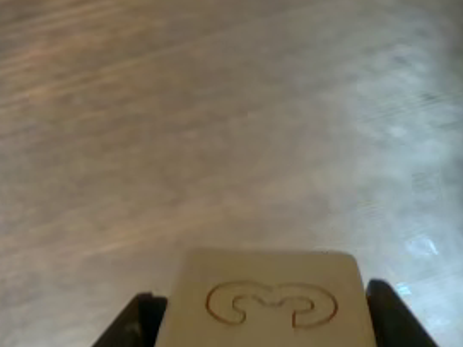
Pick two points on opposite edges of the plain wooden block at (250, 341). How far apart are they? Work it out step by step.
True size ≈ 2.8 cm
Opposite edges: (158, 341), (373, 341)
Size in pixels = 373 − 158 = 215 px
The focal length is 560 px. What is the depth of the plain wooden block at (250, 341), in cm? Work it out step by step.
Distance from the camera = focal length × true size ÷ size in pixels = 560 × 2.8 ÷ 215 = 7.3 cm
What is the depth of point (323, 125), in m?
0.17
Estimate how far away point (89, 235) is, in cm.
17.1
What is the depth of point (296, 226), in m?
0.18
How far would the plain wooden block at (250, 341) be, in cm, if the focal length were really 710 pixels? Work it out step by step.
Distance from the camera = focal length × true size ÷ size in pixels = 710 × 2.8 ÷ 215 = 9.2 cm
